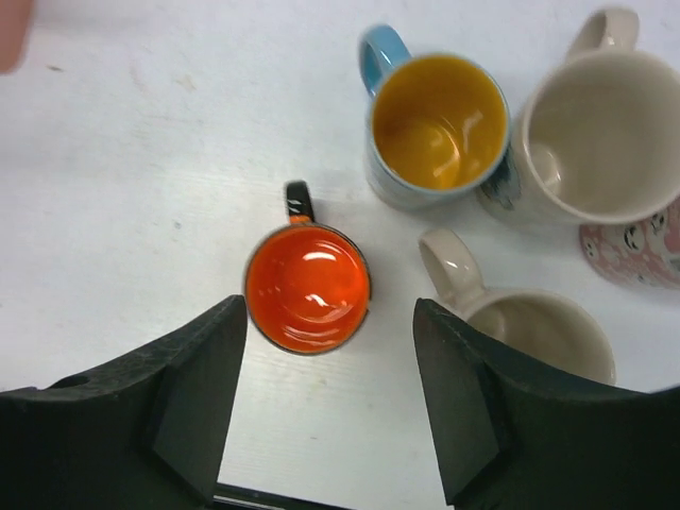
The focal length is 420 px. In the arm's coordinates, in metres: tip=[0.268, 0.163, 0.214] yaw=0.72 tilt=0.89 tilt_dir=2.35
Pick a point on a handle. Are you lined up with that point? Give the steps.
Handle: pixel (612, 27)
Going straight down, the gripper lands at: (350, 279)
Error right in the picture: about 0.150 m
Error up in the picture: about 0.149 m
Picture right, in the arm's axes = (cos(yaw), sin(yaw)) = (cos(0.72), sin(0.72)) = (0.752, 0.659)
Picture up, in the arm's axes = (-sin(yaw), cos(yaw)) = (-0.659, 0.752)
Move = error right * picture right + error up * picture up = 0.150 * (0.752, 0.659) + 0.149 * (-0.659, 0.752) = (0.015, 0.211) m
Goal = tip + move = (0.268, 0.163) + (0.015, 0.211) = (0.283, 0.374) m
Distance to move = sqrt(0.015^2 + 0.211^2) = 0.212 m
Lined up (within 0.02 m)? 0.212 >= 0.02, so no
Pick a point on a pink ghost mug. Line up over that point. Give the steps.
Pink ghost mug: pixel (633, 254)
Going straight down, the gripper lands at: (350, 279)
Error right in the picture: about 0.195 m
Error up in the picture: about 0.022 m
Picture right, in the arm's axes = (cos(yaw), sin(yaw)) = (cos(0.72), sin(0.72)) = (0.752, 0.659)
Picture up, in the arm's axes = (-sin(yaw), cos(yaw)) = (-0.659, 0.752)
Move = error right * picture right + error up * picture up = 0.195 * (0.752, 0.659) + 0.022 * (-0.659, 0.752) = (0.132, 0.145) m
Goal = tip + move = (0.268, 0.163) + (0.132, 0.145) = (0.400, 0.308) m
Distance to move = sqrt(0.132^2 + 0.145^2) = 0.196 m
Lined up before moving (within 0.02 m)? 0.196 >= 0.02, so no
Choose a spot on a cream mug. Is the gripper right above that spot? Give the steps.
Cream mug: pixel (539, 323)
Going straight down, the gripper lands at: (350, 279)
Error right in the picture: about 0.128 m
Error up in the picture: about -0.024 m
Picture right, in the arm's axes = (cos(yaw), sin(yaw)) = (cos(0.72), sin(0.72)) = (0.752, 0.659)
Picture up, in the arm's axes = (-sin(yaw), cos(yaw)) = (-0.659, 0.752)
Move = error right * picture right + error up * picture up = 0.128 * (0.752, 0.659) + (-0.024) * (-0.659, 0.752) = (0.112, 0.066) m
Goal = tip + move = (0.268, 0.163) + (0.112, 0.066) = (0.380, 0.229) m
Distance to move = sqrt(0.112^2 + 0.066^2) = 0.130 m
Lined up (within 0.02 m)? 0.130 >= 0.02, so no
